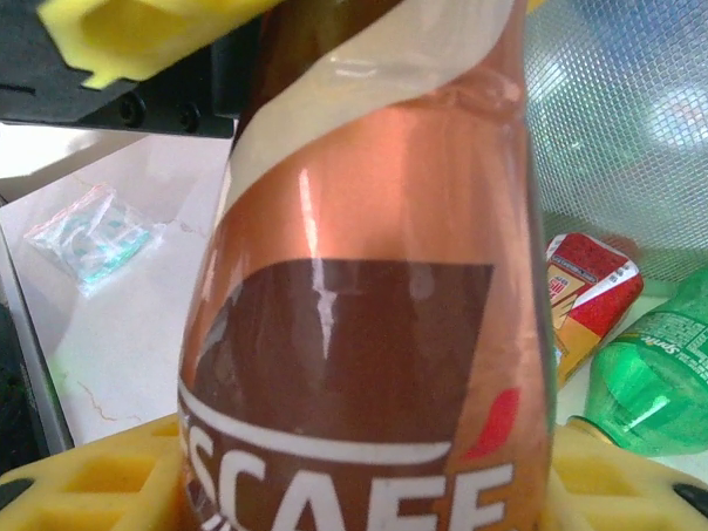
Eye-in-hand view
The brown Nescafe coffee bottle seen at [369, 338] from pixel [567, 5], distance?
Around 23.7cm
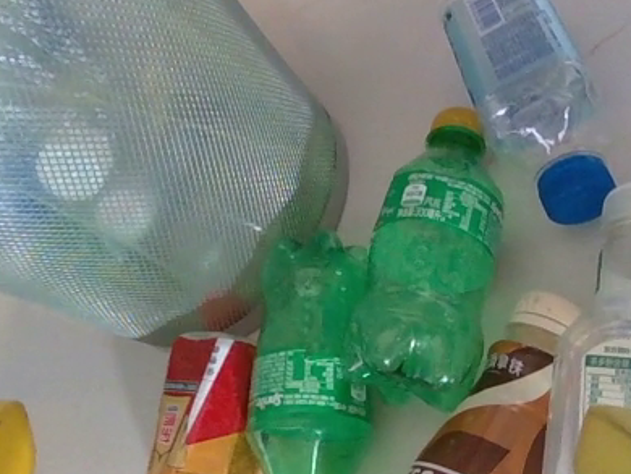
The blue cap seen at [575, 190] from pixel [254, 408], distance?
Around 18.0cm
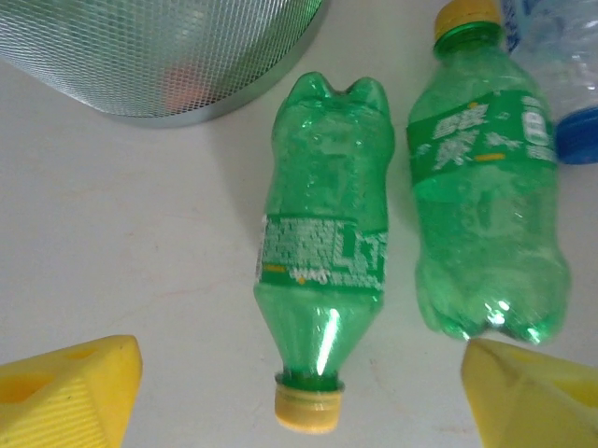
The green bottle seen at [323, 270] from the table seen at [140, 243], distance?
Around 13.5cm
